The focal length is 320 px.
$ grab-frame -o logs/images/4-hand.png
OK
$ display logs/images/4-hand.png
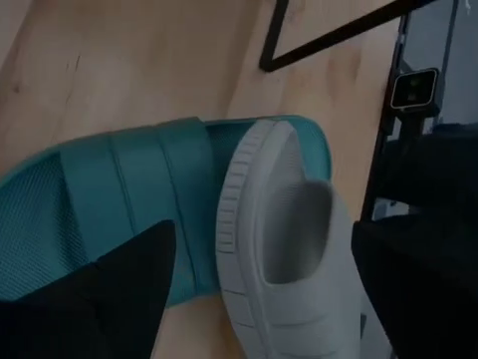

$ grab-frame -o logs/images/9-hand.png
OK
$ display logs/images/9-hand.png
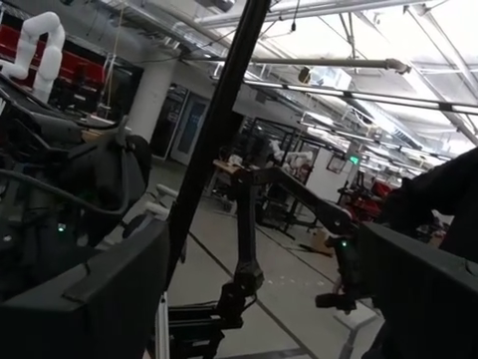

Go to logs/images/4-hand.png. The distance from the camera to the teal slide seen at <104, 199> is 16 centimeters.
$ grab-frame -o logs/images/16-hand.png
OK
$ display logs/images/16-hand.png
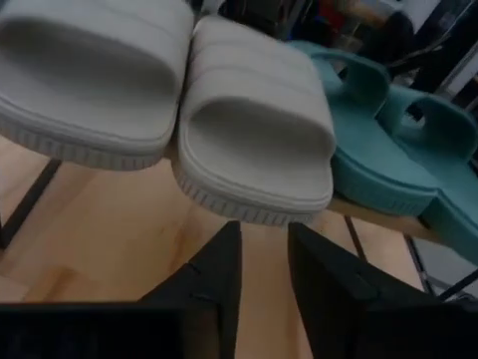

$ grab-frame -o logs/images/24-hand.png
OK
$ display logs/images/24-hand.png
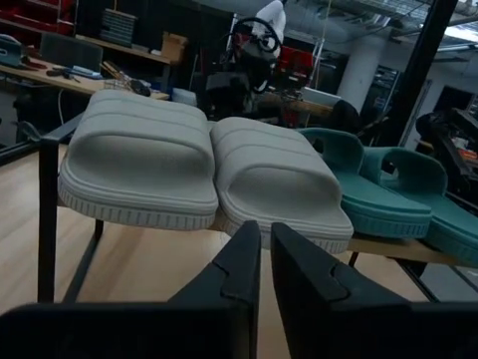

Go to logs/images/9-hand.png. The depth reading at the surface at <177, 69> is 536 centimeters.
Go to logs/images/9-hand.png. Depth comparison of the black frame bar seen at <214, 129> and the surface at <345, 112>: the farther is the surface at <345, 112>.
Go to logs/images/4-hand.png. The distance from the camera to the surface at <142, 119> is 22 centimeters.
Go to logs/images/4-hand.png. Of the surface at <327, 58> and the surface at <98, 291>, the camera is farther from the surface at <327, 58>.
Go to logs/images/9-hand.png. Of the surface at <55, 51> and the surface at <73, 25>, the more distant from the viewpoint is the surface at <73, 25>.
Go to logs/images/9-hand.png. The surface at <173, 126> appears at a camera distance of 535 centimeters.
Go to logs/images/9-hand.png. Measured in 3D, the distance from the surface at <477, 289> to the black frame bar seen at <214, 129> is 59 centimeters.
